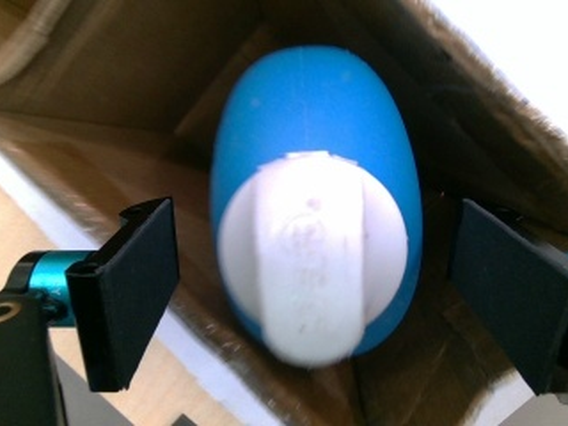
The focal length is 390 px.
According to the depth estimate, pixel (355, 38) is 5.4 inches from the camera.
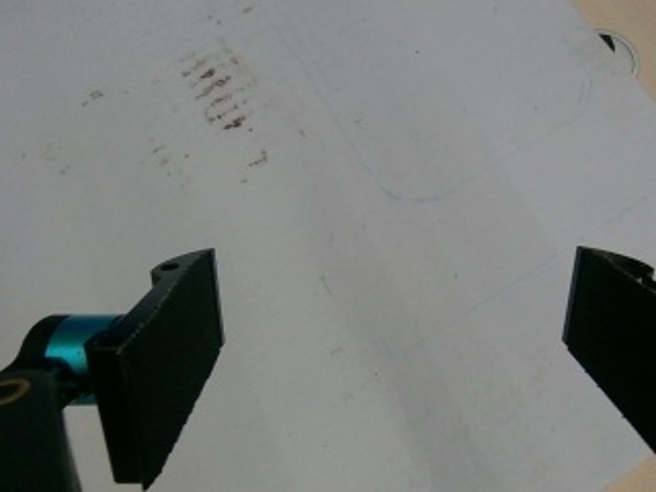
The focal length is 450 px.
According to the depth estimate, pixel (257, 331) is 10.8 inches from the camera.
